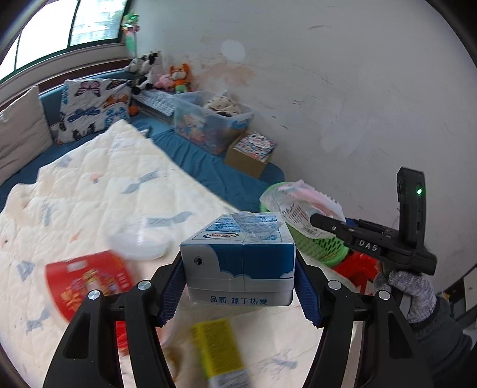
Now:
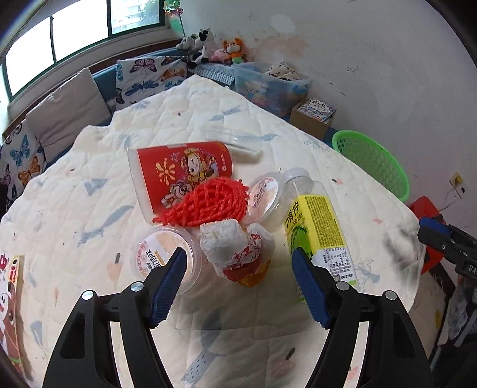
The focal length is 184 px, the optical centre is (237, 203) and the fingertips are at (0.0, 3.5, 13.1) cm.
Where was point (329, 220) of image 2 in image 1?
[228, 346]
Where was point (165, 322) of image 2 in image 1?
out of view
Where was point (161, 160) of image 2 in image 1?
[65, 288]
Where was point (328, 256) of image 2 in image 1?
[223, 381]
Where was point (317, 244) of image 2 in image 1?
[212, 371]
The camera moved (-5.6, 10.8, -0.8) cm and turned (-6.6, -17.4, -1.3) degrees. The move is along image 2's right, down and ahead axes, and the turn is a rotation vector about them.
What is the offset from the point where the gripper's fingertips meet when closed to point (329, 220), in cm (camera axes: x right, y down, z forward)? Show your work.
Match in image 1: (228, 346)
Lens distortion: too large to triangulate
Estimated depth: about 16.1 cm
Right of the camera: about 8.8 cm
Down from the camera: about 1.7 cm
From the fingertips = (right, down, depth) - fingertips = (8.8, 1.7, 16.1) - (0.0, 3.5, 13.1) = (8.8, -1.8, 3.0) cm
Between the fingers? no
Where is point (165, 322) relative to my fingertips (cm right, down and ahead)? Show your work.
Match in image 1: out of view, so can't triangulate
Estimated depth: about 14.3 cm
Right of the camera: about -7.1 cm
Down from the camera: about 11.7 cm
From the fingertips = (right, down, depth) - fingertips = (-7.1, 11.7, 14.3) - (0.0, 3.5, 13.1) = (-7.1, 8.2, 1.2) cm
Between the fingers? no
